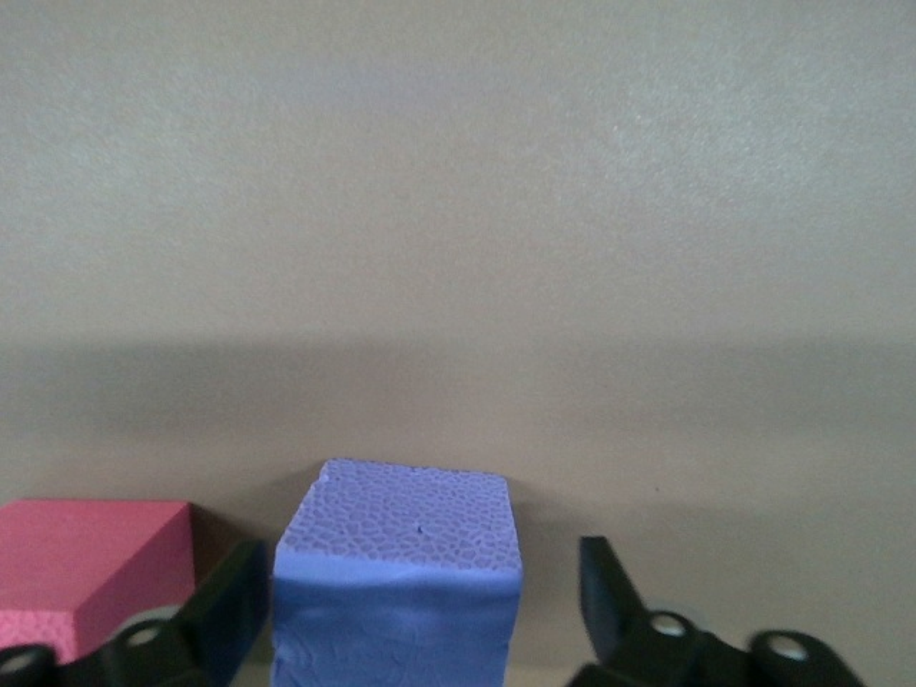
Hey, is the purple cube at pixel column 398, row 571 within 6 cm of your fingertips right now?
Yes
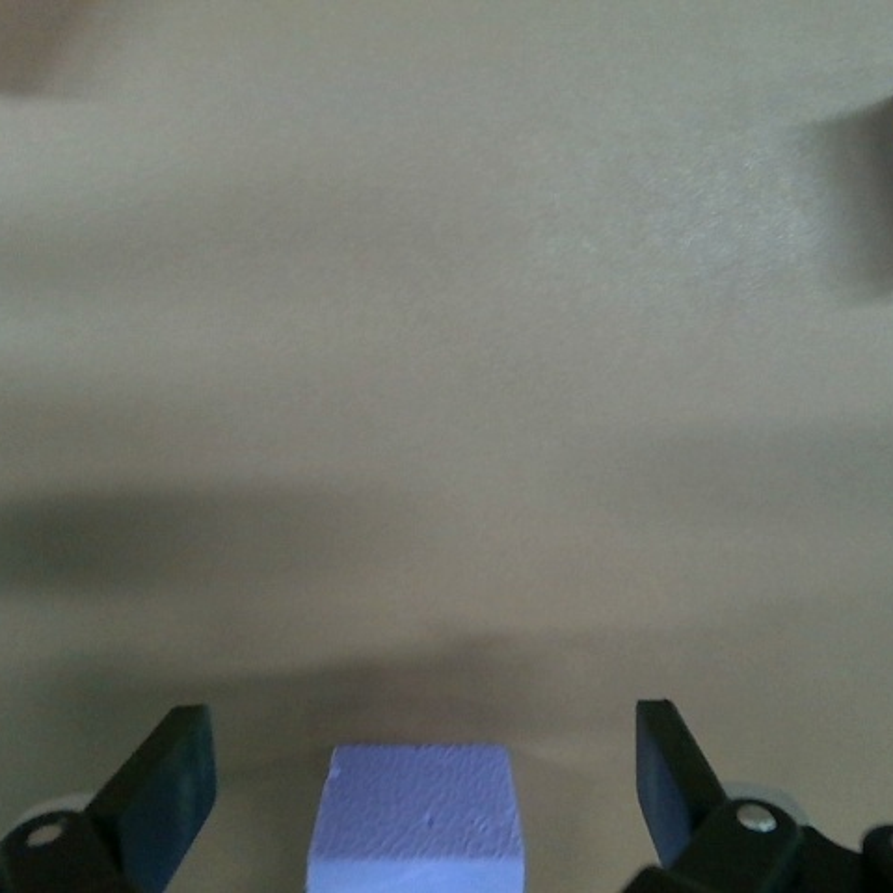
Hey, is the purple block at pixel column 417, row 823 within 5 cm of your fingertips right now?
No
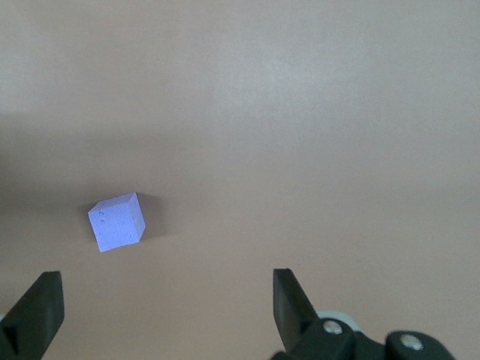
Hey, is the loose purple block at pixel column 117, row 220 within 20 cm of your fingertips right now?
No
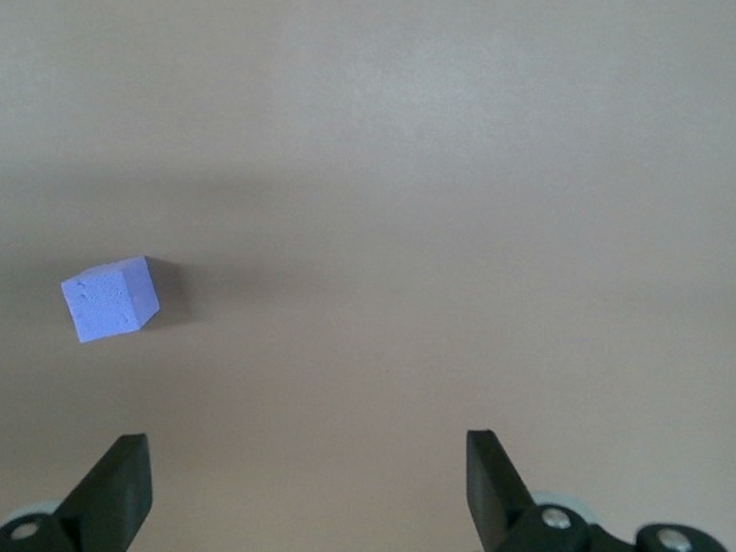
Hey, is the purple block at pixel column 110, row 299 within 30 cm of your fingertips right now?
No
